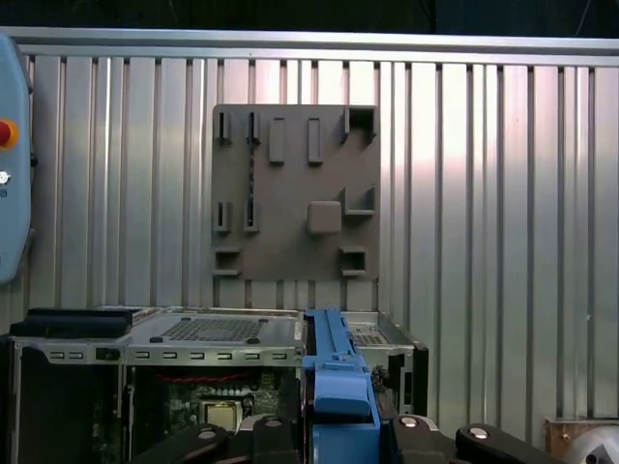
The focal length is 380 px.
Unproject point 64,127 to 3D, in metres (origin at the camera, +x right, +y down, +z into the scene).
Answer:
(-0.308, -0.137, 0.475)

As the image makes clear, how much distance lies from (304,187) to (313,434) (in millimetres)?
375

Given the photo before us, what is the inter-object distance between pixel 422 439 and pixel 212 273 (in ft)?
1.324

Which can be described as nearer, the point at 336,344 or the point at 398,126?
the point at 336,344

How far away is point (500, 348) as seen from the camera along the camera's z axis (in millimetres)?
482

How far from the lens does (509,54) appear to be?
1.590 ft

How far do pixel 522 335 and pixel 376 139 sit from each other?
1.019ft

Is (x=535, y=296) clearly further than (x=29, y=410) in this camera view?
Yes

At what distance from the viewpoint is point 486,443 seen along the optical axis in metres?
0.100

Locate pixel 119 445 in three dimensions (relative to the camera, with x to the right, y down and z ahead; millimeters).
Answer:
(-228, 251, 454)

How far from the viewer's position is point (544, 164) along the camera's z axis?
1.589 ft

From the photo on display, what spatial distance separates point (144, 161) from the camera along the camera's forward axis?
18.75 inches

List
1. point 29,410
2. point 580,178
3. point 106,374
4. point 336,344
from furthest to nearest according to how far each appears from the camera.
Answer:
point 580,178 → point 106,374 → point 29,410 → point 336,344

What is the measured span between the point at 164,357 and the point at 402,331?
21.9 centimetres

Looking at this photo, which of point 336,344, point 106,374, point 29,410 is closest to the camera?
point 336,344

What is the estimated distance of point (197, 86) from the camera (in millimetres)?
478

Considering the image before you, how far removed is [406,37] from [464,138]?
0.490ft

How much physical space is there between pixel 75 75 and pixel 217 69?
178 millimetres

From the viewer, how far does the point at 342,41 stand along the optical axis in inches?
18.96

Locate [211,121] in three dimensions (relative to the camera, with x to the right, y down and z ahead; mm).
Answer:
(-123, -144, 476)

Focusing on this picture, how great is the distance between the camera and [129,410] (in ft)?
1.277

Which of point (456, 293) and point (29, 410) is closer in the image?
point (29, 410)

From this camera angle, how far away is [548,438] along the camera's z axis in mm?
475
